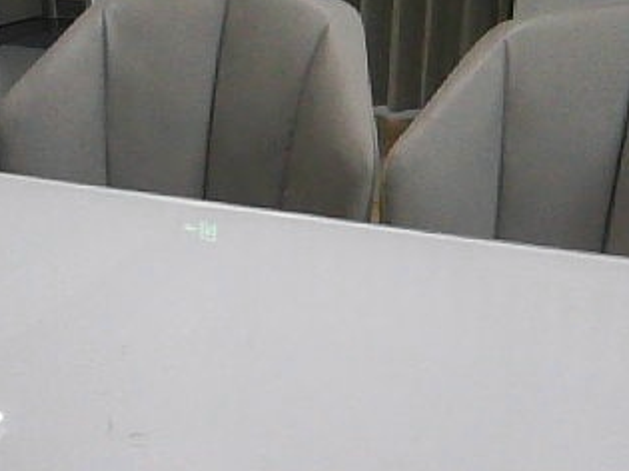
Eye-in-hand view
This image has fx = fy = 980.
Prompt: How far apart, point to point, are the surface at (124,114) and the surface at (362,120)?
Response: ~327 millimetres

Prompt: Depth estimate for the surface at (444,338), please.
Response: ~693 millimetres

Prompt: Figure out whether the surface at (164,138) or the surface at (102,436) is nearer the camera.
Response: The surface at (102,436)

